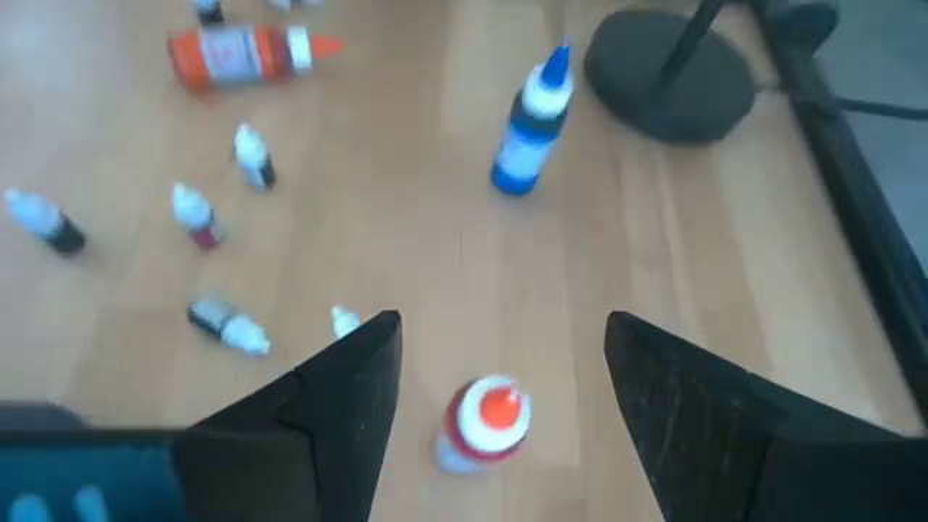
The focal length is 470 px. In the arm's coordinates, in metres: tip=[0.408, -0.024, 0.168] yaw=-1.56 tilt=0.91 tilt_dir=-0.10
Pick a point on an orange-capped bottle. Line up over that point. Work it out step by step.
Orange-capped bottle: pixel (486, 422)
Spot straight below the gripper: (441, 455)
Gap right in the image: about 0.008 m
Gap up in the image: about -0.002 m
Image right, in the arm's axes = (cos(yaw), sin(yaw)) = (cos(-1.56), sin(-1.56)) = (0.011, -1.000)
Image up, in the arm's axes = (-sin(yaw), cos(yaw)) = (1.000, 0.011)
Move = gap right * image right + gap up * image up = 0.008 * (0.011, -1.000) + (-0.002) * (1.000, 0.011) = (-0.002, -0.008) m
New position = tip + move = (0.408, -0.024) + (-0.002, -0.008) = (0.406, -0.032) m
Length of the move = sqrt((-0.002)^2 + (-0.008)^2) = 0.008 m
Already lined up (within 0.02 m)? 0.008 < 0.02, so yes
